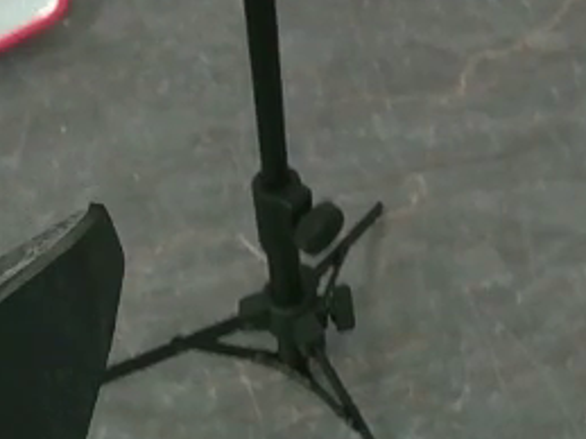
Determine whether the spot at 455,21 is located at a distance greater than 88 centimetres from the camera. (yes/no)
No.
